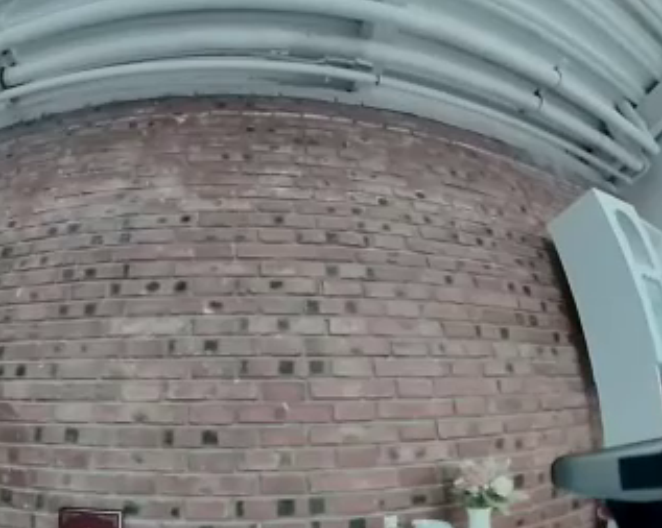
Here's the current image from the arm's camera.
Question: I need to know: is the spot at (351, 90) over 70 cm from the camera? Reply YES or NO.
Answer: YES

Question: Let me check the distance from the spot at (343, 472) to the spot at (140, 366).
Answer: 57.6 cm

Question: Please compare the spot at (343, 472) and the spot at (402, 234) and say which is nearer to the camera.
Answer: The spot at (343, 472)

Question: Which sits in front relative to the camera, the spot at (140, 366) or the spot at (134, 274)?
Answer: The spot at (140, 366)

